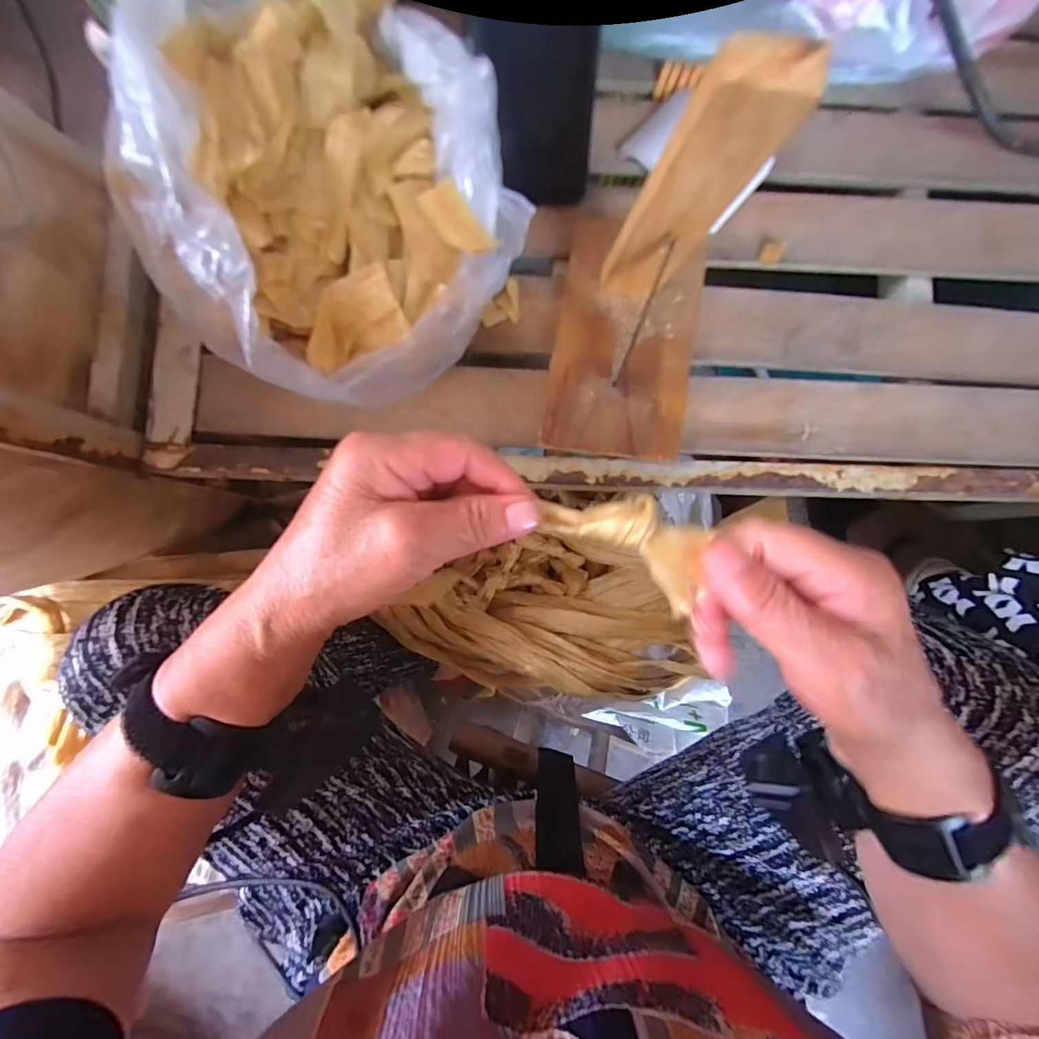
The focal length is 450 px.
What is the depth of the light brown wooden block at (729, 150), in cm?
23.7
